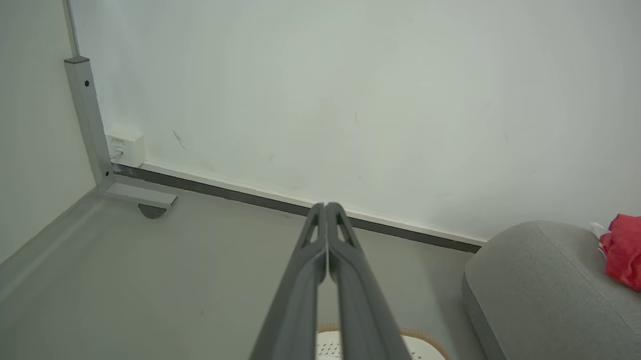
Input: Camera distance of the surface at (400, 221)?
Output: It's about 84.1 centimeters away.
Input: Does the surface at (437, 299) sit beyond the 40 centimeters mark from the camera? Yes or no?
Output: Yes.
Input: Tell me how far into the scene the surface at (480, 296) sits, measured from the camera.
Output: 58.7 centimeters from the camera.
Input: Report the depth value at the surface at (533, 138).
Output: I'd estimate 66.0 centimeters.
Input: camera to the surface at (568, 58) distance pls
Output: Roughly 54.2 centimeters from the viewpoint.
